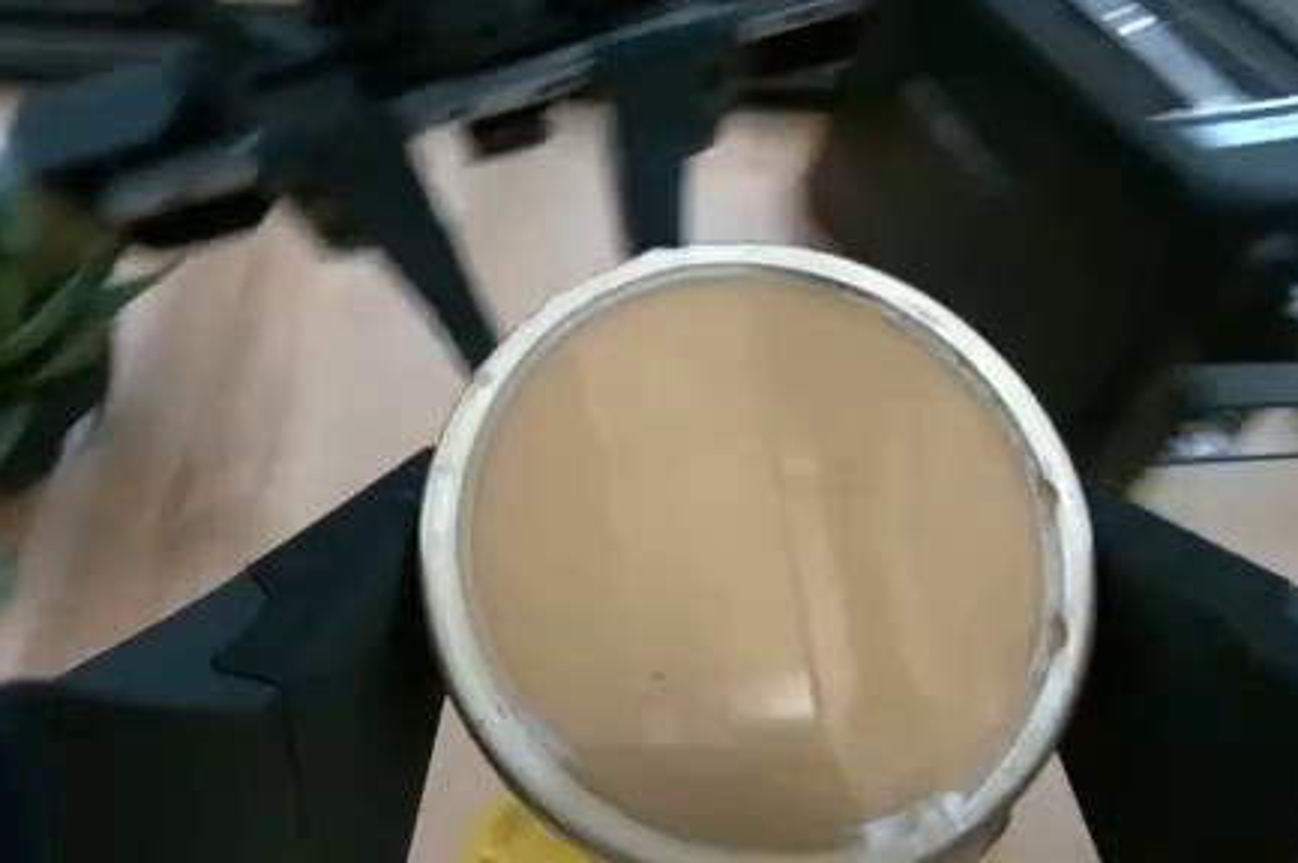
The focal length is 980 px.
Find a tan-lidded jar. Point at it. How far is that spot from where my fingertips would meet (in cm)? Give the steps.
Where the fingertips would meet: at (741, 497), depth ≈ 10.9 cm
Tan-lidded jar: at (756, 561), depth ≈ 8.6 cm
Forward = object depth − fingertip depth = 8.6 − 10.9 = -2.3 cm
Right of the fingertips ≈ -0.1 cm
Down from the fingertips ≈ 0.2 cm
Total distance = √(forward² + right² + down²) = √((-2.3)² + (-0.1)² + 0.2²) = 2.3 cm
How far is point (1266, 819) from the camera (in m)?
0.066
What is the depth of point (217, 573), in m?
0.340
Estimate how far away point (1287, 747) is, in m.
0.064
